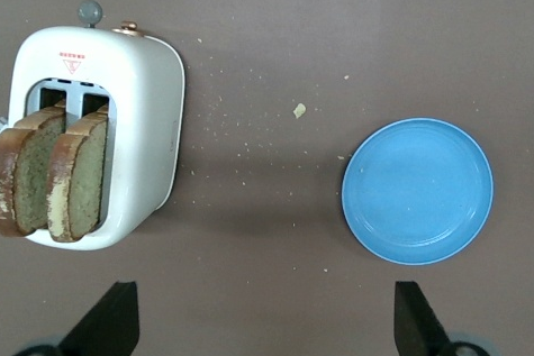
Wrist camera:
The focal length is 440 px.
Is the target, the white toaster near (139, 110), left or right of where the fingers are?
Going by the photo, left.

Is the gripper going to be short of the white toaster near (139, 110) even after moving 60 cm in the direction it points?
No

